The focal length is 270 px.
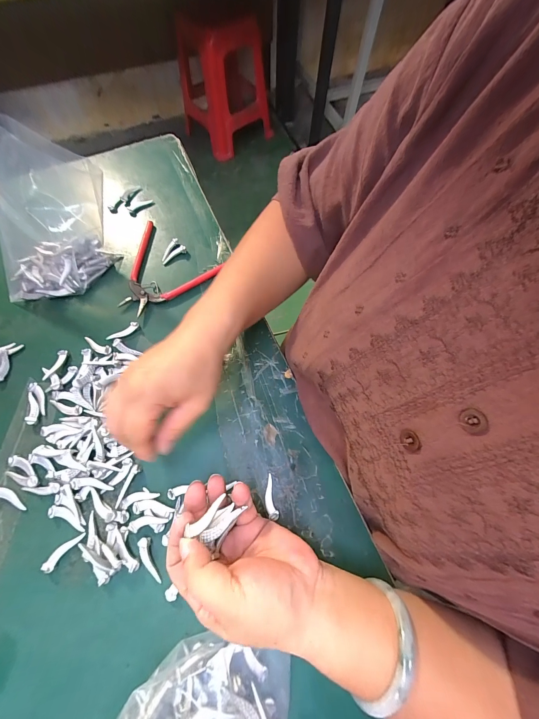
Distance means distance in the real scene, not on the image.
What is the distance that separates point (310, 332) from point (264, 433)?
0.12 metres

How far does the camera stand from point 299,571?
188 mm

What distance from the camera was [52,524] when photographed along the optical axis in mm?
257

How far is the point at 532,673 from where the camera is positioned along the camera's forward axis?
0.17m

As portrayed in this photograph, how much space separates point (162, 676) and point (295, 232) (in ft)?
1.27

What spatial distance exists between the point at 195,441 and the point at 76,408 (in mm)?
133

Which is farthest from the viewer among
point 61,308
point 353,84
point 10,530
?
point 353,84

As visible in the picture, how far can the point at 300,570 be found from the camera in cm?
18.8

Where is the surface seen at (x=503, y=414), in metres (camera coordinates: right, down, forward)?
(0.121, 0.029, 0.142)

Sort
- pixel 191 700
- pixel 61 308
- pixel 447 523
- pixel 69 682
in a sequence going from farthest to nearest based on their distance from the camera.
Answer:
1. pixel 61 308
2. pixel 69 682
3. pixel 191 700
4. pixel 447 523

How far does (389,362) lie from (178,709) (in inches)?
11.37

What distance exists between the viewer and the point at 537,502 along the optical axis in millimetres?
131

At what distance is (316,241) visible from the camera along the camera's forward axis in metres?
0.28

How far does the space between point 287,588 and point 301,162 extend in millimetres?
370

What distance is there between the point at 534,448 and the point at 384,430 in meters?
0.07

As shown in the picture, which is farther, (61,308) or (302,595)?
(61,308)

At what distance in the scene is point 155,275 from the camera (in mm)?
362

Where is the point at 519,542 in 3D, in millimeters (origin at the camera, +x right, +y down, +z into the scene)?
(123, 90, 135)

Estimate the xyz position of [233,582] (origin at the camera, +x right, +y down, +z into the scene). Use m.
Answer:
(-0.022, 0.138, 0.169)

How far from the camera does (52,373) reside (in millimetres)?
304

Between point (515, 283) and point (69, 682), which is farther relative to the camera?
point (69, 682)

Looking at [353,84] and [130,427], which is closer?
[130,427]

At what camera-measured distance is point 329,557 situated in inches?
9.70
